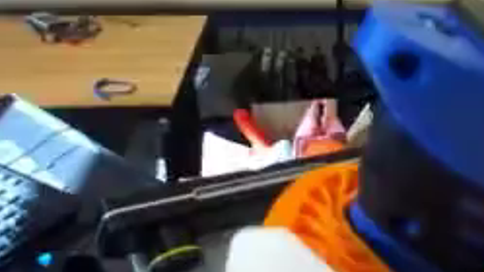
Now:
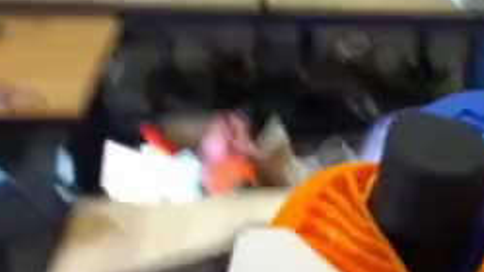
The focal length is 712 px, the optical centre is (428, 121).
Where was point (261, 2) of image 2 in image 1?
[339, 0]
